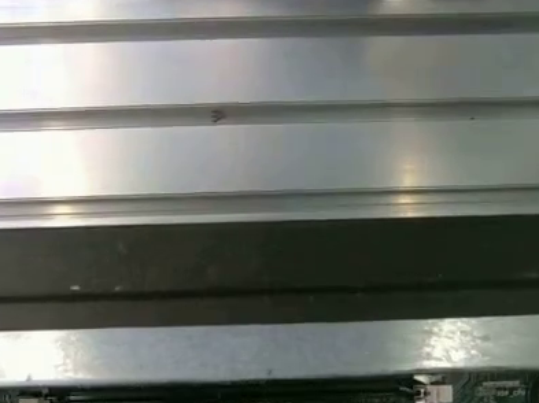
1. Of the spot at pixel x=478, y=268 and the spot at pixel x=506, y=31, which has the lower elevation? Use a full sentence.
Of the spot at pixel x=478, y=268 and the spot at pixel x=506, y=31, the spot at pixel x=506, y=31 is lower.
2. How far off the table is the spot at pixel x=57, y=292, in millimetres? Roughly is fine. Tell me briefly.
The spot at pixel x=57, y=292 is 175 mm above the table.
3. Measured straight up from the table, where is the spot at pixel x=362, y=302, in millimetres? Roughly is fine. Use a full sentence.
Relative to the table, the height of the spot at pixel x=362, y=302 is 173 mm.
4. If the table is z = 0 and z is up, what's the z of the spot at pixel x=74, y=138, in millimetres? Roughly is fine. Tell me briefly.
The spot at pixel x=74, y=138 is 0 mm above the table.
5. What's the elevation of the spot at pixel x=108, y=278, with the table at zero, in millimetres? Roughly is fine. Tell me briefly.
The spot at pixel x=108, y=278 is 175 mm above the table.
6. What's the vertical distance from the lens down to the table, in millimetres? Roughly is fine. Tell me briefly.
The camera is 237 mm above the table.
